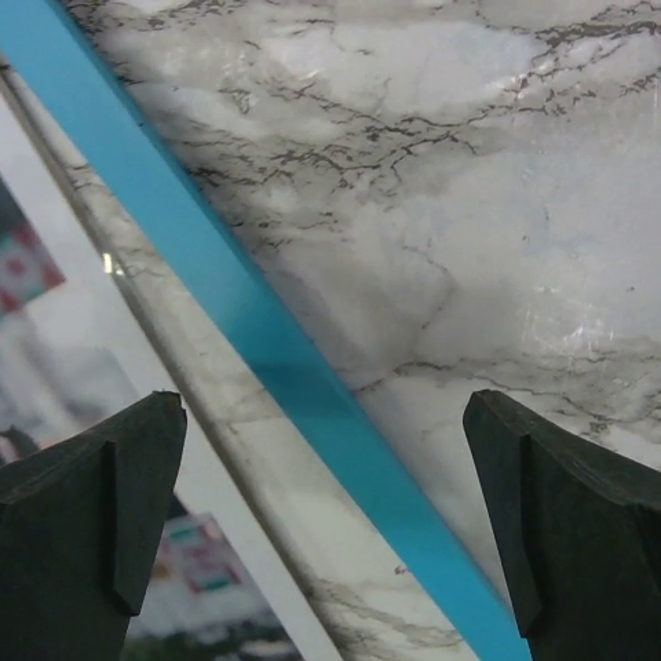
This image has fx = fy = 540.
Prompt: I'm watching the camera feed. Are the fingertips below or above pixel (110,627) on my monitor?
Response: Above.

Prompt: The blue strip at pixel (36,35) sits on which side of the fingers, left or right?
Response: Left.

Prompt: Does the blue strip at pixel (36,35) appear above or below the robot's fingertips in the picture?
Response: Above.

